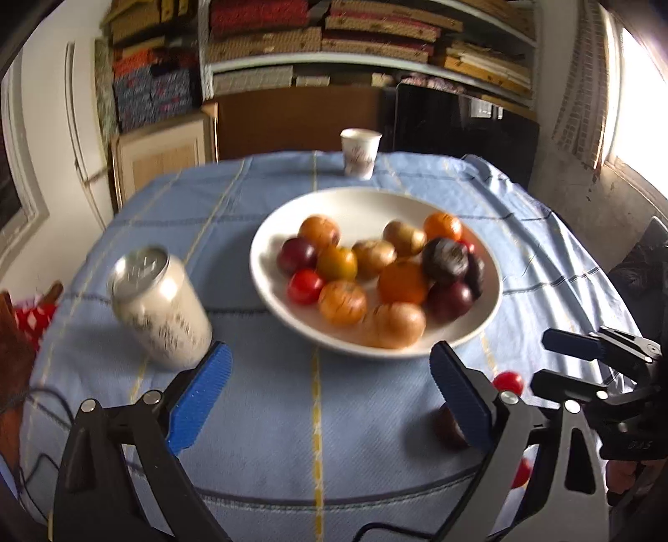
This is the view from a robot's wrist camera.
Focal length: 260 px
How far does the silver drink can at pixel x=161, y=309 lie from the point of view of this shot?
[A] 33 mm [B] 139 mm [C] 283 mm [D] 68 mm
Answer: [B] 139 mm
How far is the red tomato at pixel x=507, y=382 from me, looking through this camera?
[A] 153 mm [B] 70 mm
Answer: [A] 153 mm
Is the camera more than 290 mm away from the spot at pixel x=288, y=468?
[A] No [B] Yes
Answer: [A] No
The dark purple fruit at pixel x=445, y=258 and the paper cup at pixel x=360, y=151: how much farther off is the second one?
[A] 225 mm [B] 724 mm [C] 404 mm
Answer: [A] 225 mm
